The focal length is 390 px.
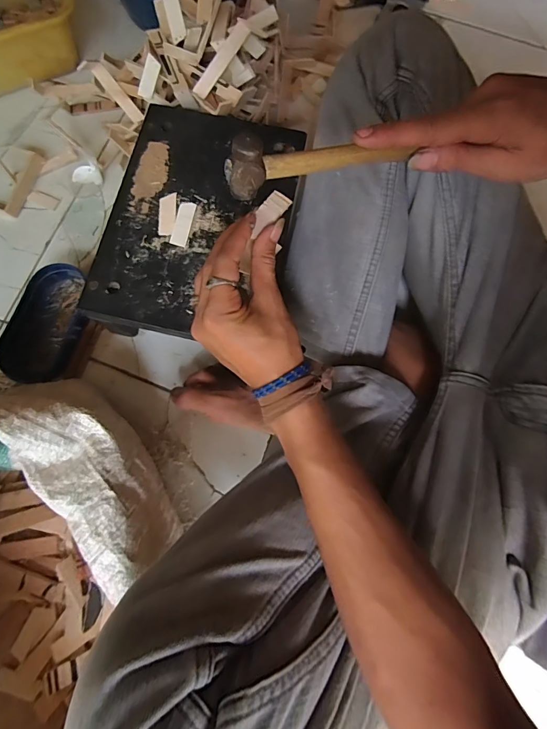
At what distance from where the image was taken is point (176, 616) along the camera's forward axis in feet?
0.890

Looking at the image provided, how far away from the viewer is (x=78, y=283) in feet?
1.686

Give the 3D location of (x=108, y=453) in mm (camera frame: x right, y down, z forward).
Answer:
(-165, 81, 397)

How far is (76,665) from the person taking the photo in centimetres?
46.7

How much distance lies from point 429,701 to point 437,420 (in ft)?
0.650

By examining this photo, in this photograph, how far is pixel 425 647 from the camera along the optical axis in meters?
0.265

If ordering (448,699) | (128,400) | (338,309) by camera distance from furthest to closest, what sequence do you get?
1. (128,400)
2. (338,309)
3. (448,699)

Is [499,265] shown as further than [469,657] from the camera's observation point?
Yes

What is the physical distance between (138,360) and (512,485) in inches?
16.53

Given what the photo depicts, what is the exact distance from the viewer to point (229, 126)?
42.2 cm

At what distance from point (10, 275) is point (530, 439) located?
0.631 meters

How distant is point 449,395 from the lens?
15.60 inches

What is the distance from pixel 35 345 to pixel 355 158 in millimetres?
458

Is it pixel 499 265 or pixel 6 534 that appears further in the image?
pixel 6 534

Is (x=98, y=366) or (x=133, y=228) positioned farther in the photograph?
(x=98, y=366)

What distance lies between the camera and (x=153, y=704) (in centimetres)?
24.5

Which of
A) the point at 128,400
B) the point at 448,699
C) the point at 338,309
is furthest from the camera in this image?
the point at 128,400

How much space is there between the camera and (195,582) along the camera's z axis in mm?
289

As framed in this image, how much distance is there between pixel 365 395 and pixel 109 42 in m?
0.715

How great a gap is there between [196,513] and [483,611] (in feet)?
0.953

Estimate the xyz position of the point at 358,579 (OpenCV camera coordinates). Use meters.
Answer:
(0.049, 0.126, 0.283)

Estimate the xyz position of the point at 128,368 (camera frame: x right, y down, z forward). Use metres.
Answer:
(-0.197, -0.002, 0.520)

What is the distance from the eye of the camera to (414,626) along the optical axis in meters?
0.269
